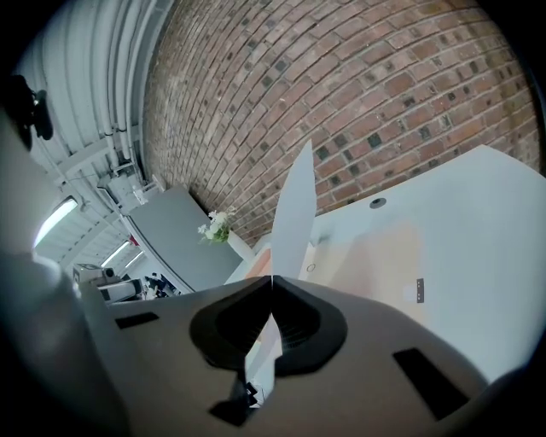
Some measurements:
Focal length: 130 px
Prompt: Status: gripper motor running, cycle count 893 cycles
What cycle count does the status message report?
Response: 893 cycles

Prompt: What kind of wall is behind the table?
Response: The table is in front of a reddish brick wall.

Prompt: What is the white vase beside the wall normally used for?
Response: Holding flowers

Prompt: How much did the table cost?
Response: Can't tell from the photo

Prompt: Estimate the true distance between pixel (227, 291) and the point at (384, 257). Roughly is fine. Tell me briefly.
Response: Estimated: 302 millimetres.

